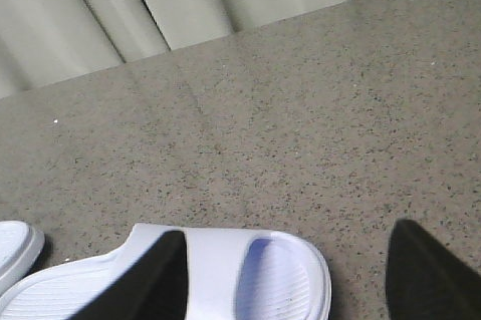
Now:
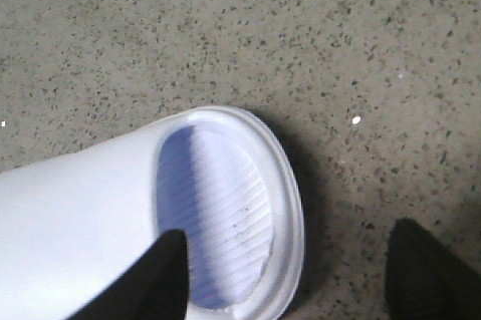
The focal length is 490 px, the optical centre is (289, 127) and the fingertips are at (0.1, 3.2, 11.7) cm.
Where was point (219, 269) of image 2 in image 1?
out of view
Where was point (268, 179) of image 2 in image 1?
[314, 283]
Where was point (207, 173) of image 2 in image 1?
[269, 272]
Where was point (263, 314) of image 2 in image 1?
out of view
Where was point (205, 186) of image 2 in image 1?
[265, 280]
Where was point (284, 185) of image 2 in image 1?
[323, 289]
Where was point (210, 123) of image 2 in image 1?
[284, 241]
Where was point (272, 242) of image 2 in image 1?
[305, 319]
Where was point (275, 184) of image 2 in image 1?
[318, 288]
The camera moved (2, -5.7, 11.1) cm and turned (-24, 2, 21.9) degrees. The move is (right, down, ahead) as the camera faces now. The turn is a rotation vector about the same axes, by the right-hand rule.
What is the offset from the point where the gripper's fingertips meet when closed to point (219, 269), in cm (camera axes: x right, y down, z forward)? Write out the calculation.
Same point in image 1: out of view, so can't triangulate
Depth: about 17.8 cm
Right of the camera = (x - centre x) * depth / focal length = (219 - 289) * 17.8 / 490 = -2.5 cm
Down from the camera = (y - centre y) * depth / focal length = (269 - 127) * 17.8 / 490 = 5.2 cm
Offset = (right, down, depth) - fingertips = (-2.5, 5.2, 17.8) - (0.1, 3.2, 11.7) = (-2.6, 2.0, 6.1) cm
Between the fingers? no
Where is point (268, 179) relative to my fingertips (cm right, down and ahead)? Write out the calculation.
Same point in image 1: (314, 283)
Lens distortion: small
Corrected for the turn = (314, 283) rotated by (24, -2, -21.9) degrees = (312, 61)
Shift in y = 61 - 179 = -118 px
Pixels from centre = 61 - 127 = -66 px
Depth = (focal length * move down - pixels from centre * move ahead) / shift = (490 * (-5.7) - (-66) * 11.1) / (-118) = (-2793 - (-732.6)) / (-118) = -2060.4 / (-118) = 17.5 cm
Right of the camera = (x - centre x) * depth / focal length = (268 - 289) * 17.5 / 490 = -0.8 cm
Down from the camera = (y - centre y) * depth / focal length = (179 - 127) * 17.5 / 490 = 1.9 cm
Offset = (right, down, depth) - fingertips = (-0.8, 1.9, 17.5) - (0.1, 3.2, 11.7) = (-0.9, -1.3, 5.8) cm
Between the fingers? no
